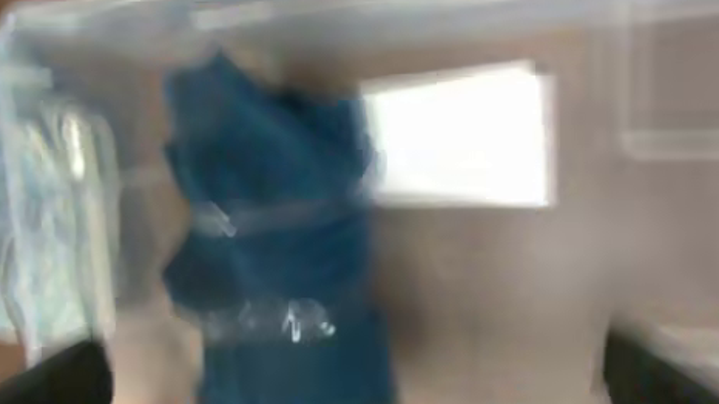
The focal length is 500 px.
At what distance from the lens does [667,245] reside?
0.885 feet

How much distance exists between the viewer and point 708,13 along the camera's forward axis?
0.246 metres

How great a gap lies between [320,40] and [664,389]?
267 millimetres

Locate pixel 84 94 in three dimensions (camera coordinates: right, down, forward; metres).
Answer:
(-0.207, -0.081, 0.361)

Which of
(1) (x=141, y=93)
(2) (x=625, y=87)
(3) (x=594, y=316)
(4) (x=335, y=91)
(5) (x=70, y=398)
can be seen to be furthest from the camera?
(1) (x=141, y=93)

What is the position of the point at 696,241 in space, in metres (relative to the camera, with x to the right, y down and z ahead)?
(0.172, 0.020, 0.265)

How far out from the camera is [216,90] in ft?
0.875

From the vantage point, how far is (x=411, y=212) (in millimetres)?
313

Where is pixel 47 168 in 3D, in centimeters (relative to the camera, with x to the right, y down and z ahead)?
(-24.8, -2.6, 38.1)

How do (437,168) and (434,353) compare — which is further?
(434,353)

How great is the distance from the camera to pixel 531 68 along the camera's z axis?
27.6 centimetres

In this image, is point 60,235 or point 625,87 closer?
point 625,87

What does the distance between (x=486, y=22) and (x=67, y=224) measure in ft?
1.119

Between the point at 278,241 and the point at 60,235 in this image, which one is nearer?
the point at 278,241

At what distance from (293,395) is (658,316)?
199 mm

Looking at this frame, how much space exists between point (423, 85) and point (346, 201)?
0.083 m

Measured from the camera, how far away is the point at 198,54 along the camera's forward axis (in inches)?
11.84

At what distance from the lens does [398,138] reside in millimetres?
307

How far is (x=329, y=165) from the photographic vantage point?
0.897 feet

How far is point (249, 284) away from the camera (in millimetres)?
275

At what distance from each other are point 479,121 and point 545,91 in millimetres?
38

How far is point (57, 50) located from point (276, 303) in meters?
0.178

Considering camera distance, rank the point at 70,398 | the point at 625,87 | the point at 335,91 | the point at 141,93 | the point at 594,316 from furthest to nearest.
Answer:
the point at 141,93, the point at 335,91, the point at 594,316, the point at 625,87, the point at 70,398
